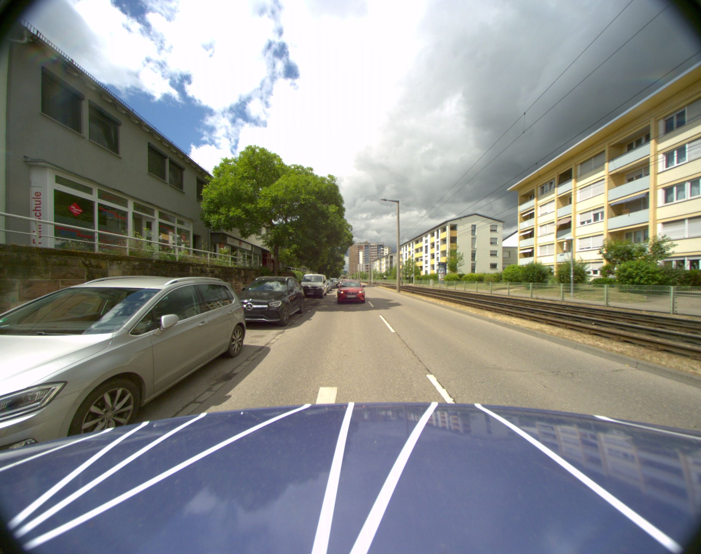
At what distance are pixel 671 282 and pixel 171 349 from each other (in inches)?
1015

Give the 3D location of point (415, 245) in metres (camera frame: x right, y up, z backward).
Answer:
(19.75, 10.50, -76.07)

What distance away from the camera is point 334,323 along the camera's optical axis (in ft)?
29.9

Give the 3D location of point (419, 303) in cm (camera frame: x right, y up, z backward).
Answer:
(398, -141, -1457)

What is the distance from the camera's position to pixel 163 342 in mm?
2942

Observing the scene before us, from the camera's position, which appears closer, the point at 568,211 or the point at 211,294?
the point at 211,294

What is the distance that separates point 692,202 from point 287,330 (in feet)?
90.7

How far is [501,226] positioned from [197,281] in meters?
59.2

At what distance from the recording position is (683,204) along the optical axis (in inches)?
681

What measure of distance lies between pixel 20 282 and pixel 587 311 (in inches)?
710

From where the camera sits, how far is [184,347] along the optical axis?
3292mm

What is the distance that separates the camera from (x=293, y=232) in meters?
11.2

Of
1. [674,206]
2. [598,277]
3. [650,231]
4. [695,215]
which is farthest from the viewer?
[598,277]

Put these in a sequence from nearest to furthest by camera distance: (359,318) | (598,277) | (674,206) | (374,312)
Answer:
(359,318) → (374,312) → (674,206) → (598,277)

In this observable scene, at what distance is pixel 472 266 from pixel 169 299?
5699 centimetres

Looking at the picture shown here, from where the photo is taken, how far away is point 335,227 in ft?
37.4

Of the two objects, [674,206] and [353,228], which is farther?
[353,228]

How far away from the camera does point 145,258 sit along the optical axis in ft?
20.1

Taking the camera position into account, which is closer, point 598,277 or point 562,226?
point 598,277

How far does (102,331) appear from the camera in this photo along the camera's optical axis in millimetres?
3760

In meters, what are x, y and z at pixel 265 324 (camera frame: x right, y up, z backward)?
(-2.59, -1.34, -7.39)

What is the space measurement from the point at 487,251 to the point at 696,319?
47.1 m

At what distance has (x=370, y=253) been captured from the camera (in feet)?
188
